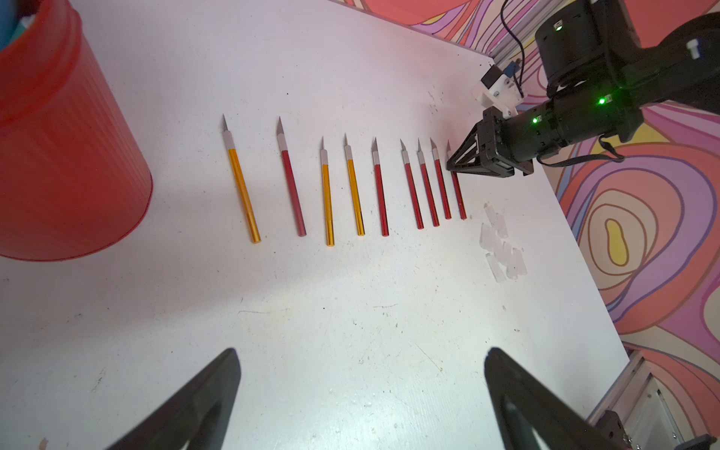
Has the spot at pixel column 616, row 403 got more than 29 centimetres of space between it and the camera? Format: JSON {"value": true}
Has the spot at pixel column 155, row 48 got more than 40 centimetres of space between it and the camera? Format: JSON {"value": false}
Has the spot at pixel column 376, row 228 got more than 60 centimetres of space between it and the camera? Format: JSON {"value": false}
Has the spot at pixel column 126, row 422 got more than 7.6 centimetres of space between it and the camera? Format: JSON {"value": true}
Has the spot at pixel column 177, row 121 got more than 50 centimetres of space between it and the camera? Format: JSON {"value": false}
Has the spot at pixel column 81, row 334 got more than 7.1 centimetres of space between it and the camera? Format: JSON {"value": true}
